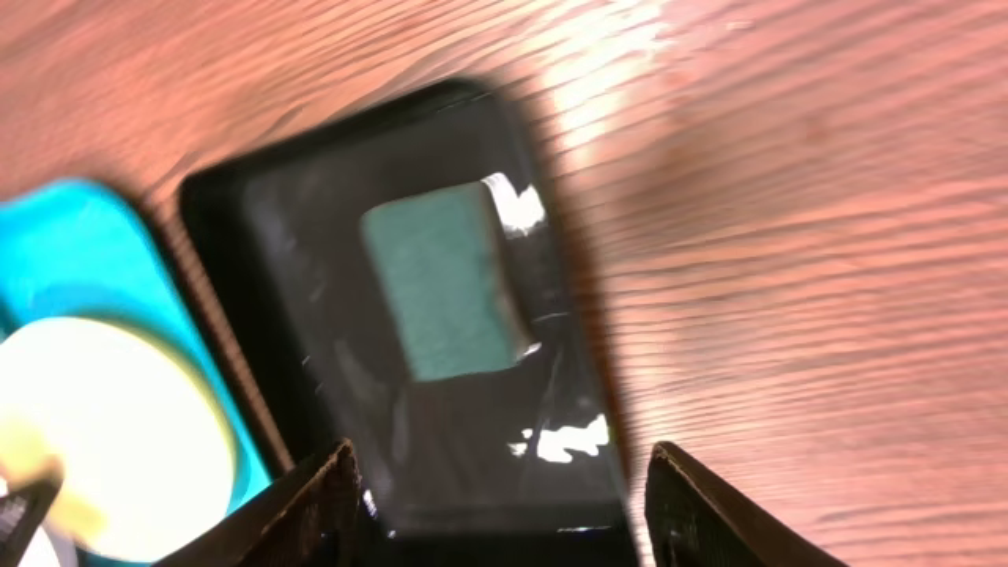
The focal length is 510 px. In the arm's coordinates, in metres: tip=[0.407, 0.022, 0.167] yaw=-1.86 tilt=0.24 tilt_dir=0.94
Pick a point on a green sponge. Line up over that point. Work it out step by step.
Green sponge: pixel (429, 230)
Where the gripper would land: (578, 235)
Offset right in the image ≈ -0.066 m
Offset up in the image ≈ 0.007 m
Image right, in the arm's axes = (cos(yaw), sin(yaw)) = (cos(-1.86), sin(-1.86)) = (-0.285, -0.958)
Image up, in the arm's axes = (-sin(yaw), cos(yaw)) = (0.958, -0.285)
Move = offset right * image right + offset up * image up = -0.066 * (-0.285, -0.958) + 0.007 * (0.958, -0.285) = (0.026, 0.061) m
Goal = tip + move = (0.407, 0.022) + (0.026, 0.061) = (0.433, 0.083) m
Distance to move = sqrt(0.026^2 + 0.061^2) = 0.066 m
Lined up before moving (within 0.02 m)? 0.066 >= 0.02, so no
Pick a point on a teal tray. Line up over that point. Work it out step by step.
Teal tray: pixel (82, 266)
Where the gripper would land: (578, 235)
Offset right in the image ≈ -0.327 m
Offset up in the image ≈ -0.043 m
Image right, in the arm's axes = (cos(yaw), sin(yaw)) = (cos(-1.86), sin(-1.86)) = (-0.285, -0.958)
Image up, in the arm's axes = (-sin(yaw), cos(yaw)) = (0.958, -0.285)
Move = offset right * image right + offset up * image up = -0.327 * (-0.285, -0.958) + (-0.043) * (0.958, -0.285) = (0.052, 0.326) m
Goal = tip + move = (0.407, 0.022) + (0.052, 0.326) = (0.459, 0.348) m
Distance to move = sqrt(0.052^2 + 0.326^2) = 0.330 m
Lined up before moving (within 0.02 m)? 0.330 >= 0.02, so no
